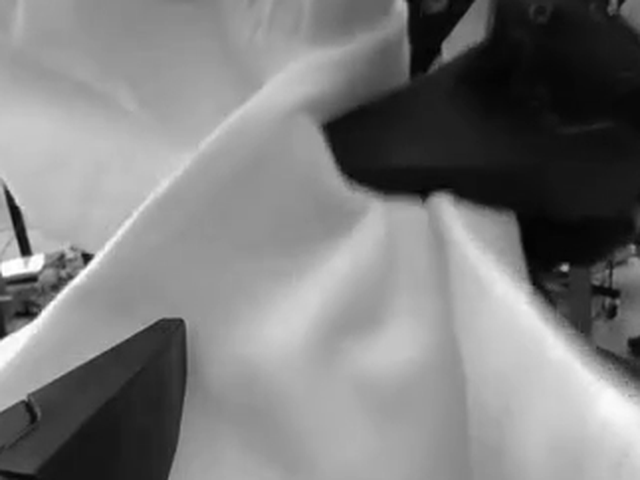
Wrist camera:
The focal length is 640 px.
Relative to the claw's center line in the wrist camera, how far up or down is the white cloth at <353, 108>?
up: 39 millimeters
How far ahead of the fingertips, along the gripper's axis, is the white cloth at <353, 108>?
29 millimeters
